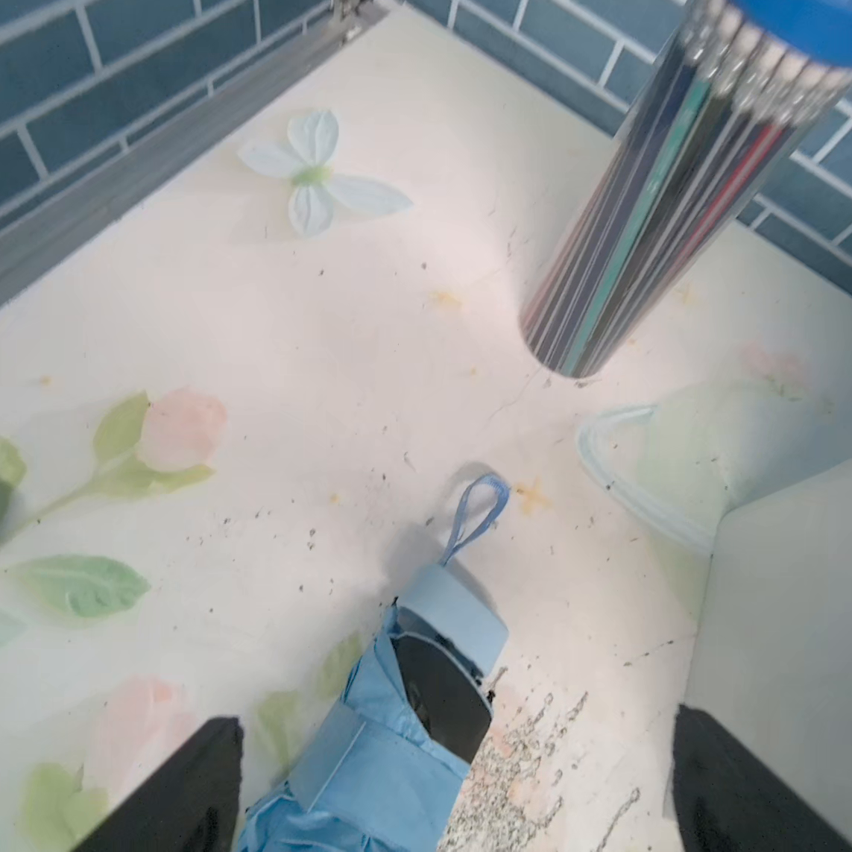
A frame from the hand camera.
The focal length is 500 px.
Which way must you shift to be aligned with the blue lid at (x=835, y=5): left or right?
Looks like right.
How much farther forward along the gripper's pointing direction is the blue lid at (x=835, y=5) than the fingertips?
Approximately 5.2 in.
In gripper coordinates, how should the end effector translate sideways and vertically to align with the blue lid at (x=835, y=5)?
Go 4.6 in right and 5.1 in up.
